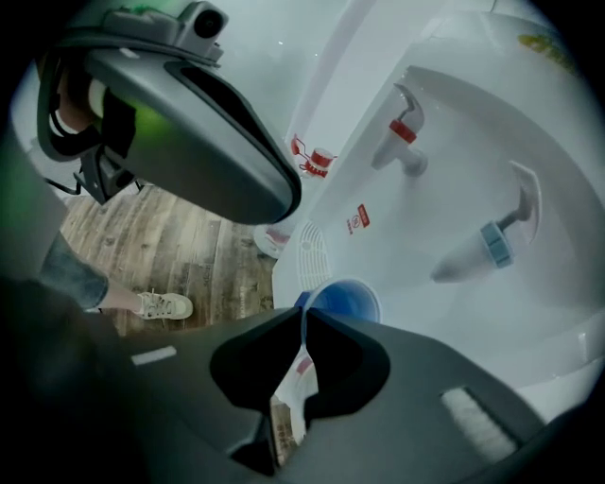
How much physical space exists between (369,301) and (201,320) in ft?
2.051

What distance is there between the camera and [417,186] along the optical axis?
11.7 centimetres

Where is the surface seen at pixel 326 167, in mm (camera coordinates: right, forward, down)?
(64, 377, -205)

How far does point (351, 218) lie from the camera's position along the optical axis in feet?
0.702

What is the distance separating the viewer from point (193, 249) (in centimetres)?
56.6

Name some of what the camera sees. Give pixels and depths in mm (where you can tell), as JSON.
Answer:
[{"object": "red tap", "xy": [405, 132], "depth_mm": 83}, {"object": "blue tap", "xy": [496, 241]}, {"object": "blue cup", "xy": [344, 301], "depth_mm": 136}]

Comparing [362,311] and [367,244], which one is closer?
[362,311]

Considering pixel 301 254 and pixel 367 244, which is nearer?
pixel 367 244

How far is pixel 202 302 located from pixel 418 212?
0.700m

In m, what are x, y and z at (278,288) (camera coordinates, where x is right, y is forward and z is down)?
(-0.097, 0.516, 0.186)

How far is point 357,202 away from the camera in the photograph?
0.202 meters

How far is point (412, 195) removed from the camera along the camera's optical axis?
0.123 m

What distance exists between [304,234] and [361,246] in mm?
119

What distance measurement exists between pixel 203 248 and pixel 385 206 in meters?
0.721

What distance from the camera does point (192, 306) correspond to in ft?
1.464

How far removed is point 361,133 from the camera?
0.490 feet

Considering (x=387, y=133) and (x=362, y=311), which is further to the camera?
(x=362, y=311)

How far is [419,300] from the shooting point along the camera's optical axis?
10.7 centimetres
